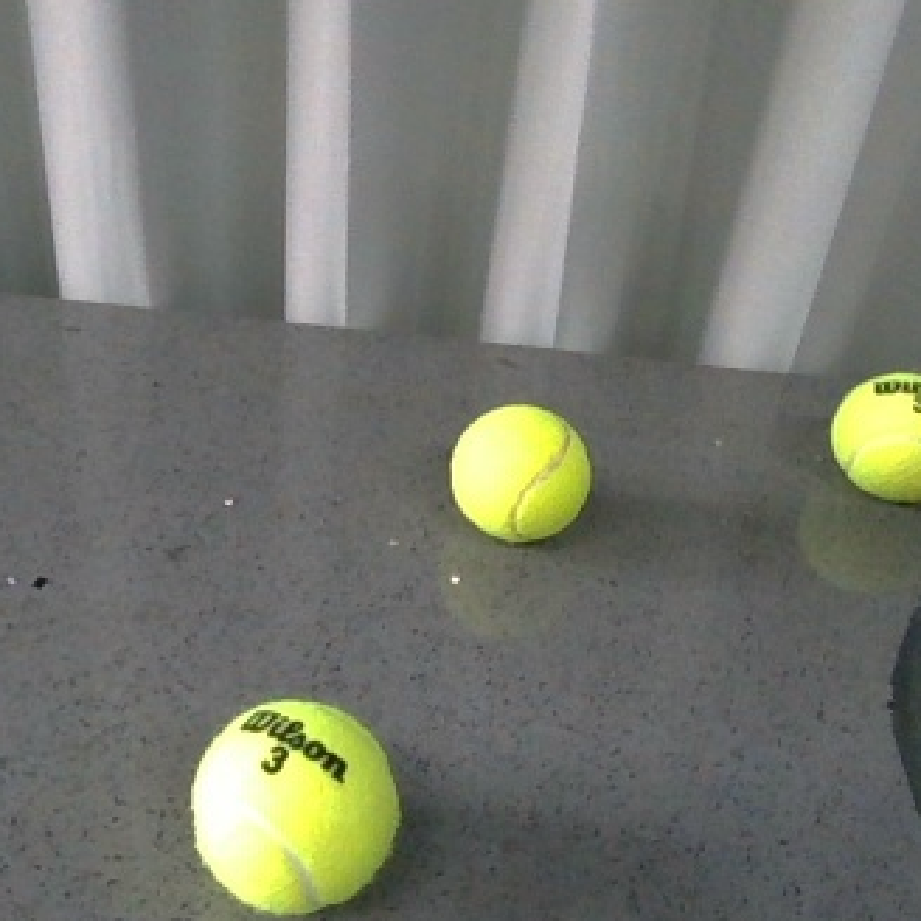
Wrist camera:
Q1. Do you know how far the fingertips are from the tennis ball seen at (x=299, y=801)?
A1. The Euclidean distance from the gripper fingertips to the tennis ball seen at (x=299, y=801) is 260 millimeters.

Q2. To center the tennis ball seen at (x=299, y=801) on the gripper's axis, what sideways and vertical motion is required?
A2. The in-plane displacement from the gripper axis to the tennis ball seen at (x=299, y=801) amounts to 16 millimeters to the left and 204 millimeters down.

